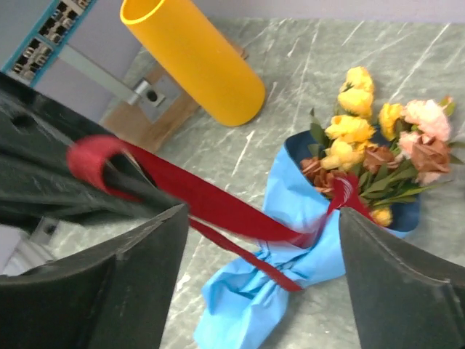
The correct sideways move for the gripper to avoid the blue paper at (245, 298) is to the right.
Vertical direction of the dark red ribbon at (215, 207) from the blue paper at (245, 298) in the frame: up
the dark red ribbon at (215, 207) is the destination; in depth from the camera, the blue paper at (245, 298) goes closer
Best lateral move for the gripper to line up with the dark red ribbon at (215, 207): left.
